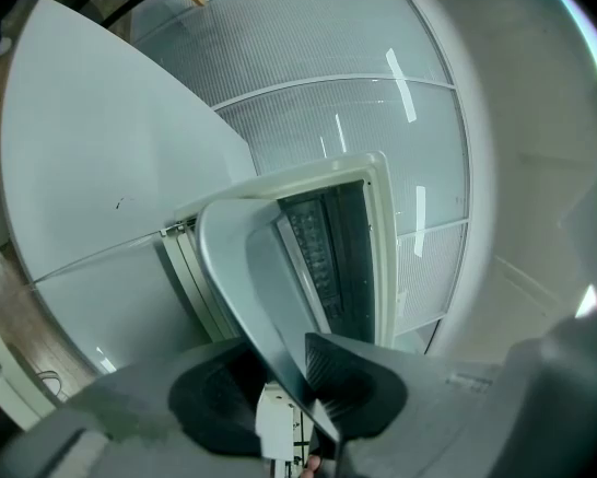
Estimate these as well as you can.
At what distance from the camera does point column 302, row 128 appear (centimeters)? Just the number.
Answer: 86
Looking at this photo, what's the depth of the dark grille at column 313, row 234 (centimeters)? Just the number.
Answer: 41
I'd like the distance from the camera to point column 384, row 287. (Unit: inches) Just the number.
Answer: 8
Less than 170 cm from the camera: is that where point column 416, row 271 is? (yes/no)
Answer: yes
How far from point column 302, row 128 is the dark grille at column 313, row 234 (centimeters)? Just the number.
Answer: 77
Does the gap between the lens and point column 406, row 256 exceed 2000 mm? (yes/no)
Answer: no
